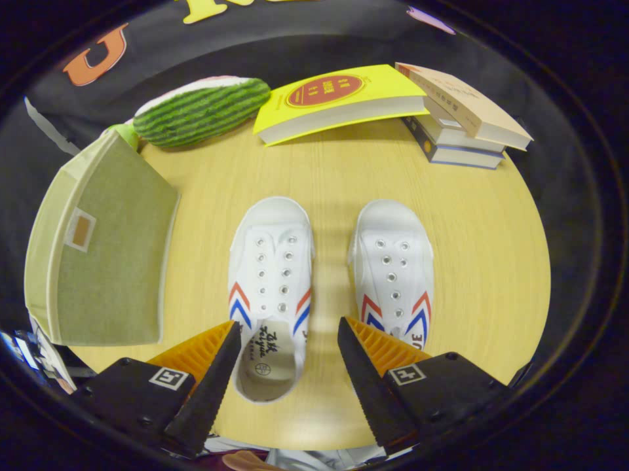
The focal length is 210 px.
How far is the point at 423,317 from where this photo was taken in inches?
5.95

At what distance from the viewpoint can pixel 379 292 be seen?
6.52 inches

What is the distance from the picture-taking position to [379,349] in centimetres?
9.7

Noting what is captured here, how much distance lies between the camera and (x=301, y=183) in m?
0.277

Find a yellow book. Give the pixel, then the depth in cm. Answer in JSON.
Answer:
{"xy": [337, 101], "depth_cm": 23.2}

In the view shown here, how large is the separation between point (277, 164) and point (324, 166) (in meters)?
0.070

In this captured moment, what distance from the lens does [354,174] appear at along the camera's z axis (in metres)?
0.279

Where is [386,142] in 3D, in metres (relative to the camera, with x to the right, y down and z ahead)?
(0.126, -0.176, 0.305)

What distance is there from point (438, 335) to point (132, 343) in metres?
0.362

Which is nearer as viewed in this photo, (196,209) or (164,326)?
(164,326)

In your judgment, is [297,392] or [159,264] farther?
[159,264]

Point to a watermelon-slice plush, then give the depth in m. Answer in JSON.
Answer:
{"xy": [200, 111], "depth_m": 0.247}

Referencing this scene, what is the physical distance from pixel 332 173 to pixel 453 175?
20.2cm

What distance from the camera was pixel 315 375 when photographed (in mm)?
179

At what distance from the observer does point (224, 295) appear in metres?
0.220

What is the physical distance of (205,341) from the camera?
0.101 meters

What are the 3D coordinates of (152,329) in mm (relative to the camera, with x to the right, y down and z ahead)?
(-205, 144, 186)

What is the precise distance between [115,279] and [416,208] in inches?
14.73

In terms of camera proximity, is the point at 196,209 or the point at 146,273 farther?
the point at 196,209

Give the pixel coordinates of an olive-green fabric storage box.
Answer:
[101,255]

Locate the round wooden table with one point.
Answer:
[468, 275]
